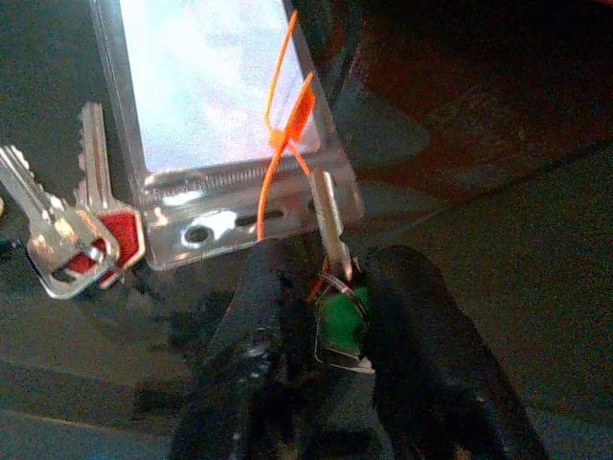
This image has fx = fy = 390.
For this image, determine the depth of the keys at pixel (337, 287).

About 3.6 in.

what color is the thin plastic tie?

bright orange

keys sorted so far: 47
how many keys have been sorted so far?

47 keys

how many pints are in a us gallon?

8 pints

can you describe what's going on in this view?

two dark gripper fingers are reaching in from the bottom around a key with a green part, near a clear plastic badge holder with an orange tie on it. a couple more keys lie off to the left, and everything sits on a dark surface.

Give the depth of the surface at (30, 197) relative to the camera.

About 3.9 in.

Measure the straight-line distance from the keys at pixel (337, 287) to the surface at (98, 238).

About 2.5 in.

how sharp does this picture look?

a bit blurry and grainy

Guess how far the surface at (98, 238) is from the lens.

About 4.0 in.

